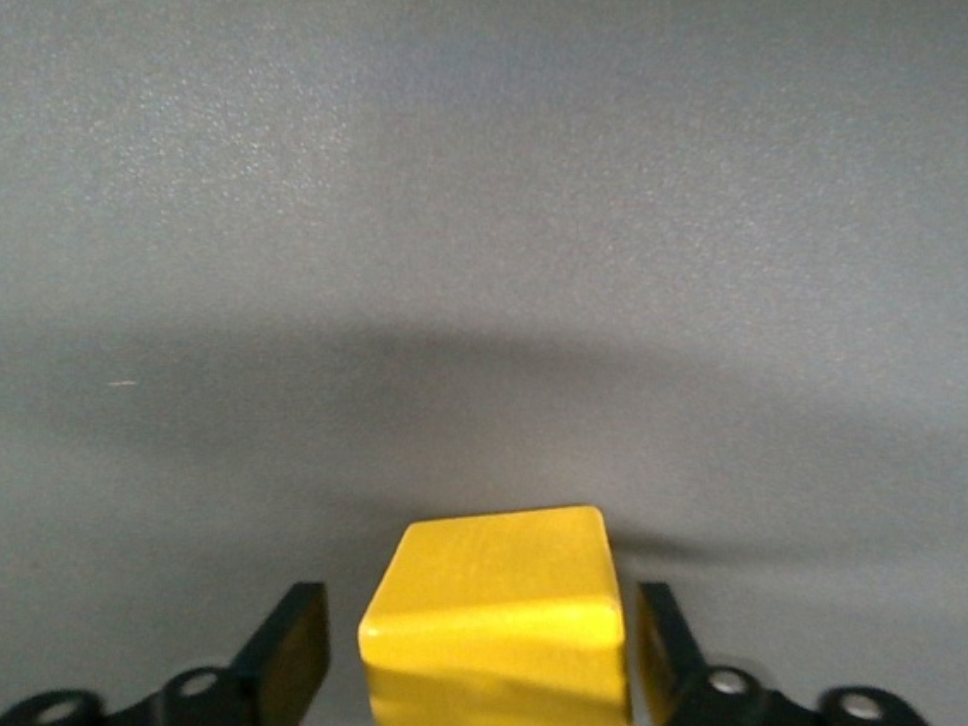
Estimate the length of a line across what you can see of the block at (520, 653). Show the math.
True size ≈ 4.7 cm
Opposite edges: (366, 666), (624, 645)
Size in pixels = √((624 - 366)² + (666 - 645)²) = 259 px
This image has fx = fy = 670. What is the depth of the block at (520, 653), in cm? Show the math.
Distance from the camera = focal length · true size / size in pixels = 670 · 4.7 / 259 = 12.2 cm
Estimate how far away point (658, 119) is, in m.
0.153
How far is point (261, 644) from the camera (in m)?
0.126
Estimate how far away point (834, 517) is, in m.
0.168
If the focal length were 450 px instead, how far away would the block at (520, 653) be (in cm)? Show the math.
Distance from the camera = focal length · true size / size in pixels = 450 · 4.7 / 259 = 8.2 cm
